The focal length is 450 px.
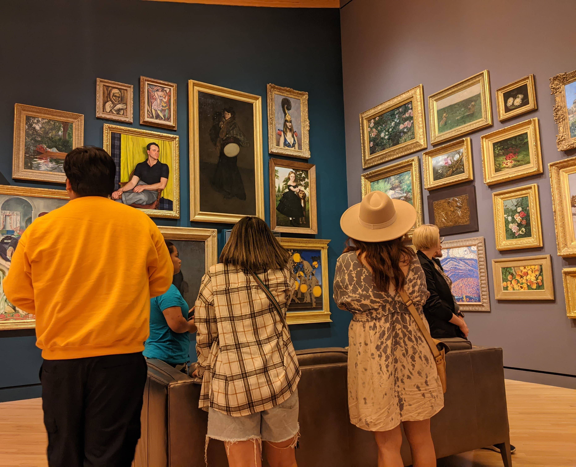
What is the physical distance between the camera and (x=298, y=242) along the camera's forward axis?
8391 mm

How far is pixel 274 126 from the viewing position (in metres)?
8.56

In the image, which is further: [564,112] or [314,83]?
[314,83]

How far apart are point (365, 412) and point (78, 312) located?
1.60m

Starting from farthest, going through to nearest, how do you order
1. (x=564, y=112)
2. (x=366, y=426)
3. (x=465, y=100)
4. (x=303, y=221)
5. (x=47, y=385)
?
1. (x=303, y=221)
2. (x=465, y=100)
3. (x=564, y=112)
4. (x=366, y=426)
5. (x=47, y=385)

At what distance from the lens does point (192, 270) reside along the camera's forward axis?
7332 mm

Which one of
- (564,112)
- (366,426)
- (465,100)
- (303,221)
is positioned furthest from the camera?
(303,221)

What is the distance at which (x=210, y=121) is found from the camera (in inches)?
313

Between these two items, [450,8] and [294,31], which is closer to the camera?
[450,8]

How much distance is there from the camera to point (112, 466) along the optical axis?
6.34ft

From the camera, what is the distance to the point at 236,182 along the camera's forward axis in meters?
8.00

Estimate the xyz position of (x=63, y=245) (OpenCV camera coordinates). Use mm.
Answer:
(-1013, 54, 2037)

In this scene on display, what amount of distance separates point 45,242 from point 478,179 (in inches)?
252

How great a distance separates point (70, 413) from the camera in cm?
192

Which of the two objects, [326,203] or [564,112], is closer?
[564,112]

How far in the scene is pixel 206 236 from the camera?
7562 mm

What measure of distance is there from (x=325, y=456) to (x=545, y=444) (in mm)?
2188

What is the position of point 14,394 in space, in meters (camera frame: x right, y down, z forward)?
(-3.66, 2.17, 6.04)

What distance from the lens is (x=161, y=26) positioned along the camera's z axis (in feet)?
25.5

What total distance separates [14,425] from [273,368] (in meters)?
4.10

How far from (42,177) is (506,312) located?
6946 mm

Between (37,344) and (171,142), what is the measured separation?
19.4 feet

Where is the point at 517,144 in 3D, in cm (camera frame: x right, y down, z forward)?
(325, -126, 639)
